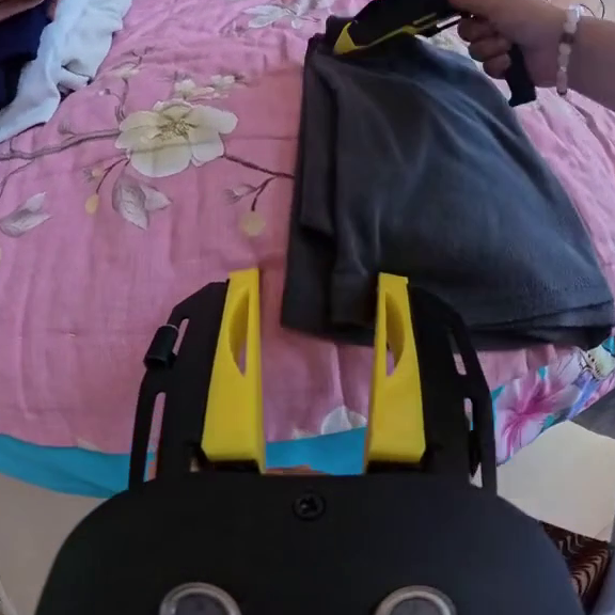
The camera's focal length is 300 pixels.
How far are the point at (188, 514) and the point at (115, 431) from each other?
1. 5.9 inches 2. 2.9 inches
1
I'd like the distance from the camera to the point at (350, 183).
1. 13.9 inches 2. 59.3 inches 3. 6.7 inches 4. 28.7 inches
3
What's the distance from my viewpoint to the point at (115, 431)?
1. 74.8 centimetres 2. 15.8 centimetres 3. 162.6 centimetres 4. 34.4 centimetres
2
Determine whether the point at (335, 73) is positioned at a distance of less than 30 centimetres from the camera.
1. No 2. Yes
2
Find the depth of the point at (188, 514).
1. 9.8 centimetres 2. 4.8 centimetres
2
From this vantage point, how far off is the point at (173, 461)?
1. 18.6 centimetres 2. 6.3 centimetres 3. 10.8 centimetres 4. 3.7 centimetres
2
